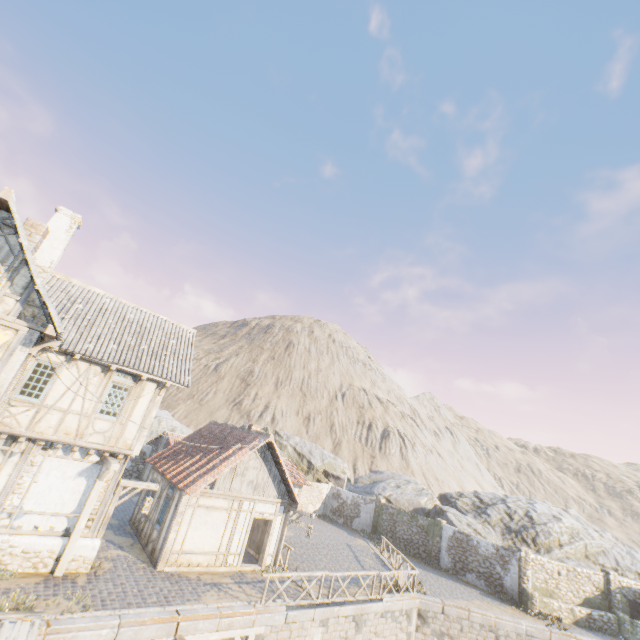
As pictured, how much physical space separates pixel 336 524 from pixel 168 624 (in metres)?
24.3

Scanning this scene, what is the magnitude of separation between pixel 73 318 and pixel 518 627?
26622 mm

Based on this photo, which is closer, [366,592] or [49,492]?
[49,492]

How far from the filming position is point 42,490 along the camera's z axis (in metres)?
11.2

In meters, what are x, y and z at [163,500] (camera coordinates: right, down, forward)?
(-7.38, 8.51, 15.09)

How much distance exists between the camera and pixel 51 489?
1138cm

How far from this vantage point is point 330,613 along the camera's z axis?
13.5 m

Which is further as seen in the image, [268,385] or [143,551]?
[268,385]

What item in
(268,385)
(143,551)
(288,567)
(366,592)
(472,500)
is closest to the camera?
(143,551)

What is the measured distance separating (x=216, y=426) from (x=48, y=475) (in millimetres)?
9644

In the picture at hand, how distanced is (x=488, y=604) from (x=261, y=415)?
4605 cm

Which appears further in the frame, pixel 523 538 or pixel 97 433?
pixel 523 538

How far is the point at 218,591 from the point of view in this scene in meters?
12.5

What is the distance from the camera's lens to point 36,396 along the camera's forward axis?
1105cm

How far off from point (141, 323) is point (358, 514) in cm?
2793

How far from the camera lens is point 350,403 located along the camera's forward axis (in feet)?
240

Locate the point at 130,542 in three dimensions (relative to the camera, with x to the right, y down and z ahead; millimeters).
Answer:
(-8809, 10343, 14875)

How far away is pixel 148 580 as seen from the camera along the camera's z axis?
1199cm

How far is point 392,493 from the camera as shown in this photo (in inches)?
1282

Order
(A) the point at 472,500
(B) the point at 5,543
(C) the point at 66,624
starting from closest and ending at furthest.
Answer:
(C) the point at 66,624, (B) the point at 5,543, (A) the point at 472,500

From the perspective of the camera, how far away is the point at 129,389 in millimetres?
12828

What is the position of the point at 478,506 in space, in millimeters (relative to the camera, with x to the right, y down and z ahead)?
(16113, 18960, 32531)

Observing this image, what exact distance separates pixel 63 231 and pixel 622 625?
37.4 meters
